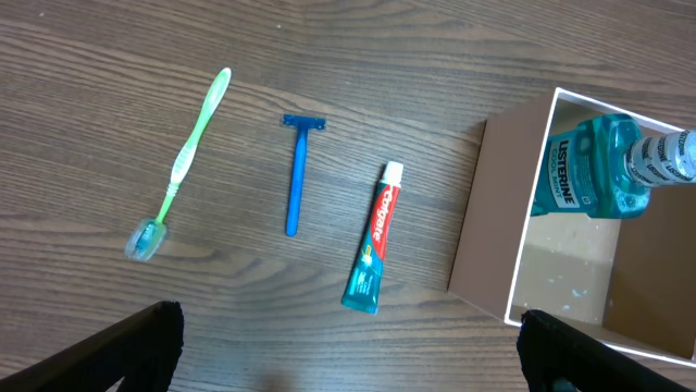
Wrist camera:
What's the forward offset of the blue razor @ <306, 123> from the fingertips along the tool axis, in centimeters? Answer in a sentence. The forward offset of the blue razor @ <306, 123> from the gripper's fingertips along the gripper's axis is 26.1 cm.
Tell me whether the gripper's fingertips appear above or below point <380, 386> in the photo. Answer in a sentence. The gripper's fingertips appear above point <380, 386> in the photo.
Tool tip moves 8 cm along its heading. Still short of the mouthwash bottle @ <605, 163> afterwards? Yes
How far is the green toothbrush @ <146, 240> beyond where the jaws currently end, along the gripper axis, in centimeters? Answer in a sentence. Ignoring sideways offset, the green toothbrush @ <146, 240> is ahead of the fingertips along the gripper's axis by 18.1 cm.
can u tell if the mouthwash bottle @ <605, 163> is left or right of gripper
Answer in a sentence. The side of the gripper that the mouthwash bottle @ <605, 163> is on is the right.
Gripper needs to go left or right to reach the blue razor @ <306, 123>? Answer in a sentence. To grasp the blue razor @ <306, 123>, the jaws have to slide left.
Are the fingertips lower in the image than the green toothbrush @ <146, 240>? Yes.
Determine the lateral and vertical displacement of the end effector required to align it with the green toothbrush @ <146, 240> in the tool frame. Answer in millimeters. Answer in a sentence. The sideways and vertical offset from the gripper's axis to the green toothbrush @ <146, 240> is 172 mm left and 92 mm down.
